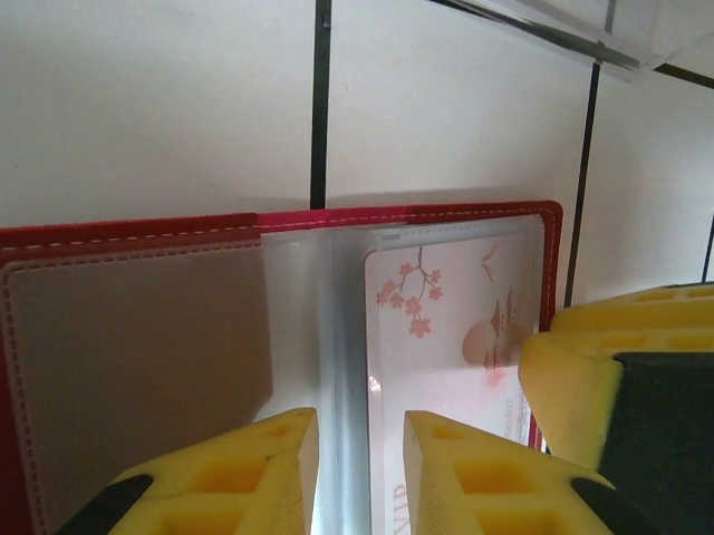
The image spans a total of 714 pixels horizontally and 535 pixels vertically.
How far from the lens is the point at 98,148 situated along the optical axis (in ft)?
0.274

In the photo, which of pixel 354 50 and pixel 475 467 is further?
pixel 354 50

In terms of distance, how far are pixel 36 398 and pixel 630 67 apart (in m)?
0.199

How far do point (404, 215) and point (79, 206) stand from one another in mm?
74

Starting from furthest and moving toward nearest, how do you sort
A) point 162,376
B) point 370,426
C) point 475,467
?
point 370,426 > point 162,376 > point 475,467

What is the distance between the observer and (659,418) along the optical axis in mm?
83

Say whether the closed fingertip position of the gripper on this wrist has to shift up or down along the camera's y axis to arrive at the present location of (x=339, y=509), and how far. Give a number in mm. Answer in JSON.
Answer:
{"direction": "down", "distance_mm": 28}

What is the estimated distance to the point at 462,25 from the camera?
0.118 meters

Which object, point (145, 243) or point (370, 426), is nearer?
point (145, 243)

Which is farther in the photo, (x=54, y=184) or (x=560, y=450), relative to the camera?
(x=560, y=450)

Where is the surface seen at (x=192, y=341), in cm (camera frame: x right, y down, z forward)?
(-3.5, 1.5, 9.4)

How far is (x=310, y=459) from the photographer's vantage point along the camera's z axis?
83 mm

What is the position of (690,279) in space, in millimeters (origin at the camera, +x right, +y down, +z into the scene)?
(154, 4, 201)

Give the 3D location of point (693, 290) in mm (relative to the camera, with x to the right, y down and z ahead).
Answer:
(98, 6, 126)

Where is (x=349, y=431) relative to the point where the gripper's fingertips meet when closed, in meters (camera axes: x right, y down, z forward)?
(-0.003, 0.007, 0.018)

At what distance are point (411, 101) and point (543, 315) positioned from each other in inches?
3.17

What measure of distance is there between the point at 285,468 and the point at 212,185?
0.195ft

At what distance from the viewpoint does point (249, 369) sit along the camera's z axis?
0.329 ft

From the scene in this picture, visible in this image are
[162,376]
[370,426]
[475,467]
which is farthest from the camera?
[370,426]

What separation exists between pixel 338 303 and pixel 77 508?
6.9cm

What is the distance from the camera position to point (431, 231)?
0.114m

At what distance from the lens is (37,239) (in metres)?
0.079

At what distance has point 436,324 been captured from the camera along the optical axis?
115mm

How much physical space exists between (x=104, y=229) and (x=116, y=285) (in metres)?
0.011

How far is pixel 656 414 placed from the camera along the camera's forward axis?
8.3 cm

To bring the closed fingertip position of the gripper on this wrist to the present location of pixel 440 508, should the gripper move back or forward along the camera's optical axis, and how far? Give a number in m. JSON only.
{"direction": "back", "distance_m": 0.035}

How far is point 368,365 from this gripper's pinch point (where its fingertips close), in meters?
0.019
